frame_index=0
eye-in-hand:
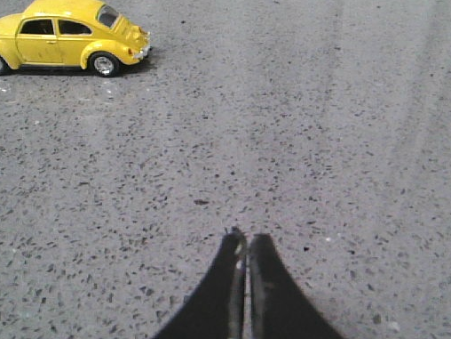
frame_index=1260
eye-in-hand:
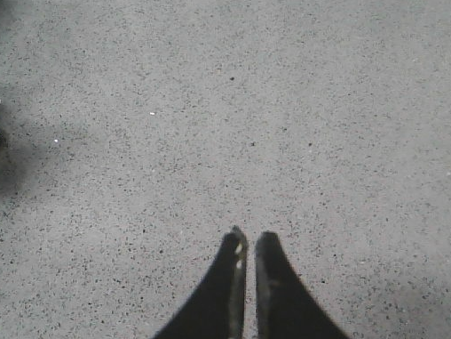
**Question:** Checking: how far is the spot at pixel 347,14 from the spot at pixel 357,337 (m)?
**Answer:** 0.374 m

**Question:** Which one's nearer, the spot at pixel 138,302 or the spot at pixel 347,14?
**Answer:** The spot at pixel 138,302

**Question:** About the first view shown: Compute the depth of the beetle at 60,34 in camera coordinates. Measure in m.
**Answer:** 0.272 m

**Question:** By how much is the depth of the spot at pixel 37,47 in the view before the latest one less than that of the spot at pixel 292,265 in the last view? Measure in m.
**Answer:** 0.118 m

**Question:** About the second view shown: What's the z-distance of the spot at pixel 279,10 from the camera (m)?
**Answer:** 0.544 m

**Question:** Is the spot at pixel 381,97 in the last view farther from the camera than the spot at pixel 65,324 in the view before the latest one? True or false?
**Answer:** True

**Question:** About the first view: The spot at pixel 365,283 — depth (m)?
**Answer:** 0.160 m

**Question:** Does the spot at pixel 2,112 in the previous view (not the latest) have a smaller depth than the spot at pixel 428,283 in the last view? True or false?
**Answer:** True

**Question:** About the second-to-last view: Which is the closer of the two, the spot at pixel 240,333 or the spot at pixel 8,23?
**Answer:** The spot at pixel 240,333

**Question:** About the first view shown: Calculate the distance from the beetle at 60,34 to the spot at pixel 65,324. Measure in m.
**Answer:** 0.186 m

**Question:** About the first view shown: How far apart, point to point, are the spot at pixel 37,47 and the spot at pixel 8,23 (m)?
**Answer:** 0.028 m

